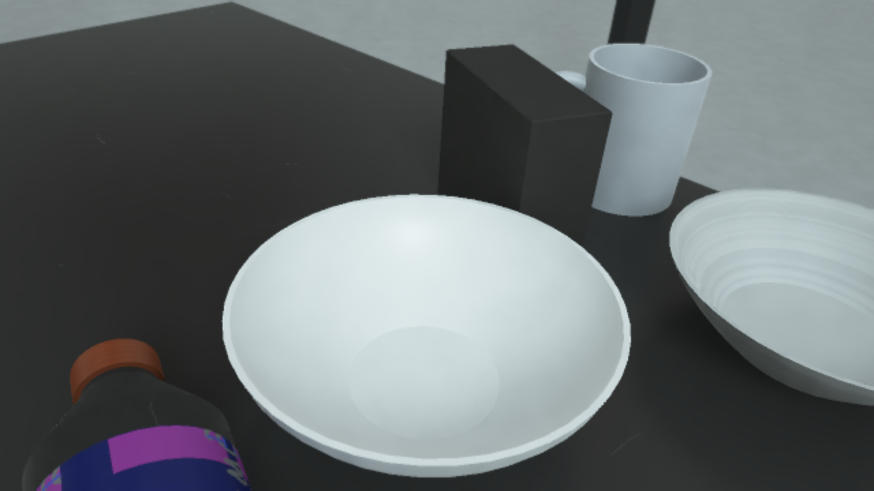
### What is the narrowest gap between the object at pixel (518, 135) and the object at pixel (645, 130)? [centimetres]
1.7

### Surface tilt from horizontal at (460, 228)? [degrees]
57

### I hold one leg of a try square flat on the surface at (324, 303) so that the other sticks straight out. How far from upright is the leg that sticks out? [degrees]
41

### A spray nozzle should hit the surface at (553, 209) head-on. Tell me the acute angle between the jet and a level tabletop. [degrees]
0

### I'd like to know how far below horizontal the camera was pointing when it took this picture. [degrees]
35

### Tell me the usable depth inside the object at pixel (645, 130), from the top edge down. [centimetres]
7.8

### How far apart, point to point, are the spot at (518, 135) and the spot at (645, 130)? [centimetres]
11.1

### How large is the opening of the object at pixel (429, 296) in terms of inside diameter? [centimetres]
15.1

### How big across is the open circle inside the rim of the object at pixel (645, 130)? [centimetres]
6.6

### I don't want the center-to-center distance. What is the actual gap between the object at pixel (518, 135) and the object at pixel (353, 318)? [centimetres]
0.4

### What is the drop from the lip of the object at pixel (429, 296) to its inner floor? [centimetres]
4.6

